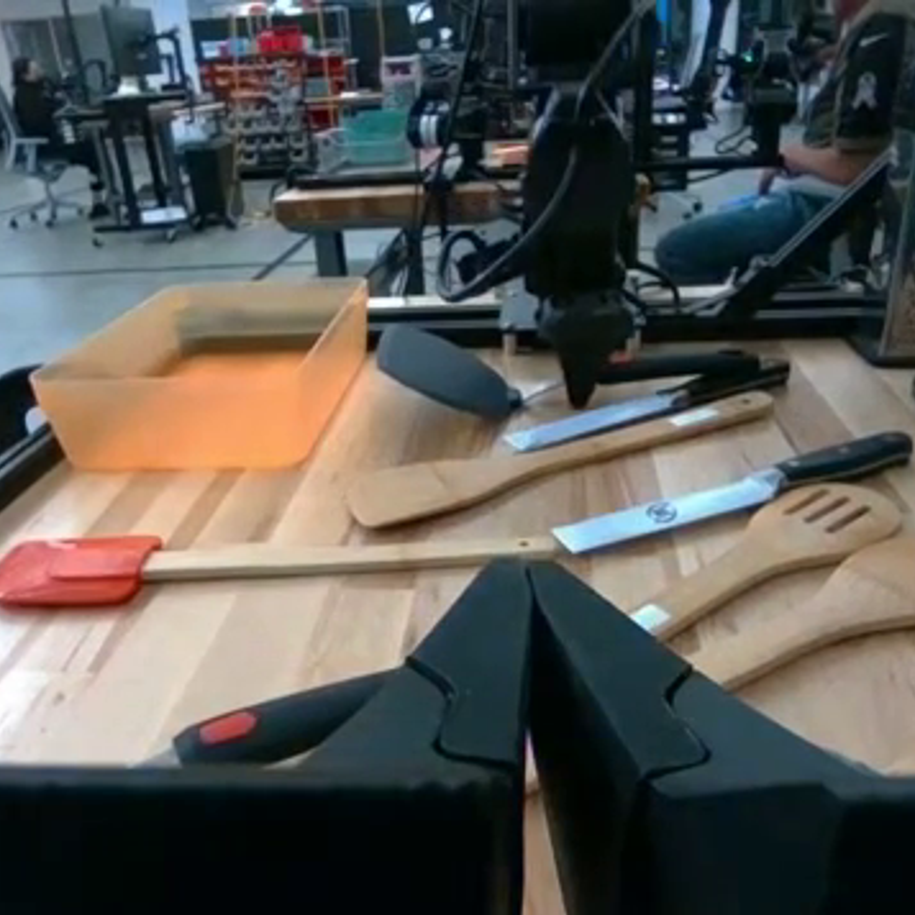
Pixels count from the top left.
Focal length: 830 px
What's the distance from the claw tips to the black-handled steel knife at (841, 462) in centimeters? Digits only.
43.2
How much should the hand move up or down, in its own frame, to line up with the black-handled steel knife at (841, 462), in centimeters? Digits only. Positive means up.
-10.6
